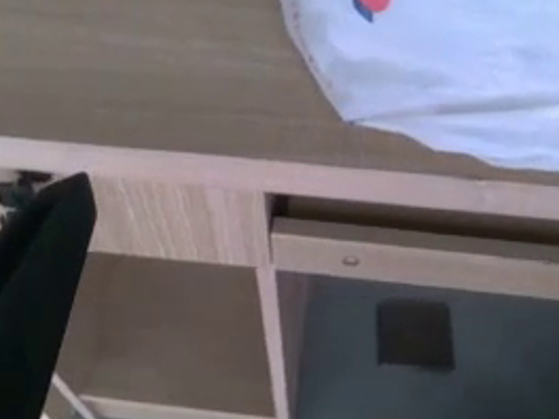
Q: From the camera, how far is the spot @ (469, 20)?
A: 311 millimeters
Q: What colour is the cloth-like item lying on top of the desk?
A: It is mostly white.
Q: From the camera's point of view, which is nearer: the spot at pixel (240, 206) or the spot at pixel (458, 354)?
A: The spot at pixel (240, 206)
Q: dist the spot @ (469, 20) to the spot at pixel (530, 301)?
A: 883 millimeters
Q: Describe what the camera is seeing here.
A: The view shows a light wooden desk with a white cloth-like item on its top at the upper right. Below the top are an open compartment on the left and a drawer front on the right, with a dark square shape on a grey area beneath it. A black object, probably part of the gripper, sticks in from the left edge.
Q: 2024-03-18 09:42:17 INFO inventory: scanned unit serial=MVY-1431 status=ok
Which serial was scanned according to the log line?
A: MVY-1431
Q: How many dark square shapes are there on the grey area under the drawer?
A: Just one
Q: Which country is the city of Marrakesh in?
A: Marrakesh is in Morocco.
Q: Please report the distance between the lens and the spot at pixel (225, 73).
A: 415 millimeters
